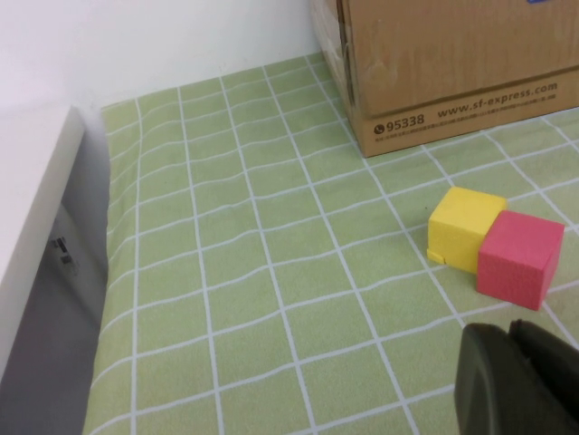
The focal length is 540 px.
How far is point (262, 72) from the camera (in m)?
0.612
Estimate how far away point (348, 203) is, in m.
0.416
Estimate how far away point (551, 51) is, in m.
0.408
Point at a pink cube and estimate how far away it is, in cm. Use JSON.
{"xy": [519, 251], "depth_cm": 30.5}
